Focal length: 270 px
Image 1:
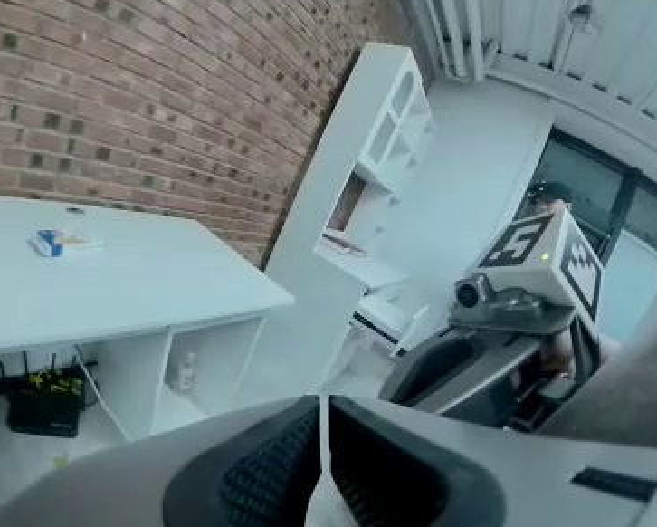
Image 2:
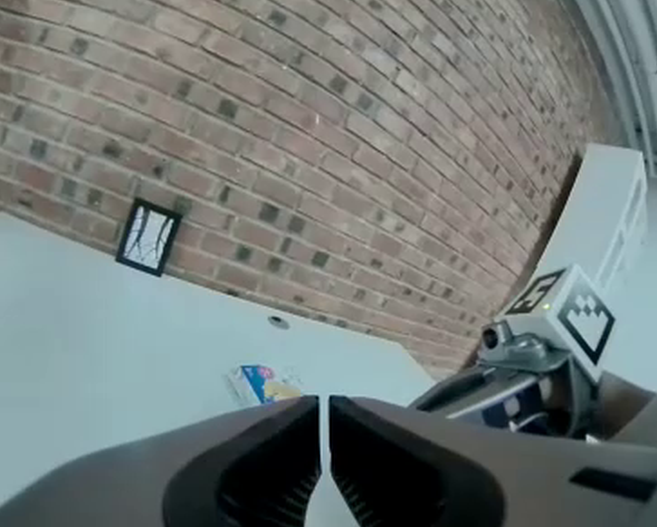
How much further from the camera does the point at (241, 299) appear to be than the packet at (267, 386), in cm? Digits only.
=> 28.1
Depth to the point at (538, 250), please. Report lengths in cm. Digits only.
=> 115.1
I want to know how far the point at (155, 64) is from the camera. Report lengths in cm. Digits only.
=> 43.4
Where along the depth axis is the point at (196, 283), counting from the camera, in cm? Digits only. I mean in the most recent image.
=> 64.1
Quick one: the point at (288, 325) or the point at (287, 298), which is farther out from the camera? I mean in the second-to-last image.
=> point at (288, 325)
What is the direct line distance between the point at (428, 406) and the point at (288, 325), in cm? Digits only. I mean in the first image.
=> 139.2
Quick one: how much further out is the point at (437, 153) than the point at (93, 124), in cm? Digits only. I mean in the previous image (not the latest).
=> 165.3
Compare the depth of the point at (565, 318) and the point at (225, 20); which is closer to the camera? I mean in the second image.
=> point at (565, 318)
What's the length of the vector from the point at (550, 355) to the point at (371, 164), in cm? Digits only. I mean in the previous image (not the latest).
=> 143.4
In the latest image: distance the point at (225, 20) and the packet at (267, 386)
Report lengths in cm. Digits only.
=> 73.1
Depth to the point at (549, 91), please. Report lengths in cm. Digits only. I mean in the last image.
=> 84.0
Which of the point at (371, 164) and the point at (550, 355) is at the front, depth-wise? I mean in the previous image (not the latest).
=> point at (550, 355)
